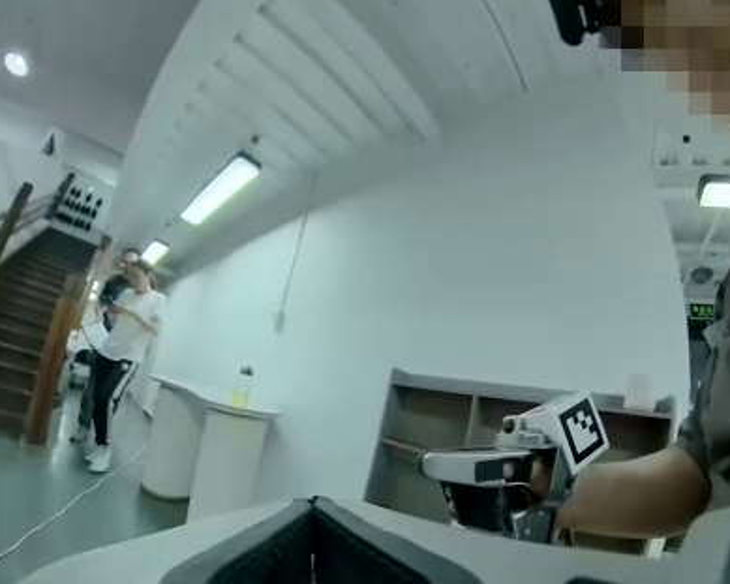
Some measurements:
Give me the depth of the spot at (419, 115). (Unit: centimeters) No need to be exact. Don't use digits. One hundred fifty-four centimetres
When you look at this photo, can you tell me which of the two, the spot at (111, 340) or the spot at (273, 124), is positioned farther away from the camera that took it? The spot at (273, 124)
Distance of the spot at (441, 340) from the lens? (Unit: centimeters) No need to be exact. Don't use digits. One hundred fifteen centimetres
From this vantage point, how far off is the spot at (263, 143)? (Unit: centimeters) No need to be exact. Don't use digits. Two hundred seven centimetres
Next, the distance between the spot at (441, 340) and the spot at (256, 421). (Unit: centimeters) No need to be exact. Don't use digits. Eighty-seven centimetres
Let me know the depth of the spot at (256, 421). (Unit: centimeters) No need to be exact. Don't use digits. One hundred ten centimetres
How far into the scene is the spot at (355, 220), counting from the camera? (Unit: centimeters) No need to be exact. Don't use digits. One hundred seventy-eight centimetres
